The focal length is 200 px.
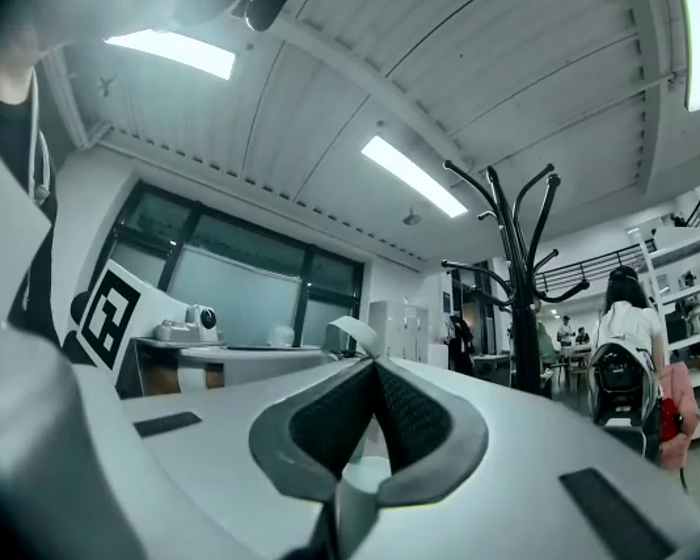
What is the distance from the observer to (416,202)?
2.121 m

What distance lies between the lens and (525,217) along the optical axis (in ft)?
6.221

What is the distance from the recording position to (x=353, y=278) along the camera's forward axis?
3305mm

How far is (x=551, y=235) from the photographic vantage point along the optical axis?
1.810 metres

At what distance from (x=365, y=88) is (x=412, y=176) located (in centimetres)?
72.0

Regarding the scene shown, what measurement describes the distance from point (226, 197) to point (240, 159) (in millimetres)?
529

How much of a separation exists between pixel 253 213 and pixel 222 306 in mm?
1245

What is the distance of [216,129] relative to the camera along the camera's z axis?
1.432 m

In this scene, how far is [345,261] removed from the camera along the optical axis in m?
3.293

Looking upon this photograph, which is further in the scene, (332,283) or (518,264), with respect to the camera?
(332,283)

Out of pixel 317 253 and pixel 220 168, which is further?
pixel 317 253

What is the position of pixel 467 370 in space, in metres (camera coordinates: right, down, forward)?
(2.205, 1.811, 3.294)

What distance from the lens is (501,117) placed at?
3.088 feet

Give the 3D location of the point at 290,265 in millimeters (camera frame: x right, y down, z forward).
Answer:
(-874, -201, 2857)

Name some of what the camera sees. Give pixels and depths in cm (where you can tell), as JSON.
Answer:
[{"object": "umbrella", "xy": [344, 505]}, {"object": "coat rack", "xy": [518, 276], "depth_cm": 31.4}]

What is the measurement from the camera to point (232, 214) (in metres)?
2.458

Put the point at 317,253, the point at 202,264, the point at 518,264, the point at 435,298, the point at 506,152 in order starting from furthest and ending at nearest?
1. the point at 435,298
2. the point at 317,253
3. the point at 202,264
4. the point at 506,152
5. the point at 518,264

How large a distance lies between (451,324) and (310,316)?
2686mm
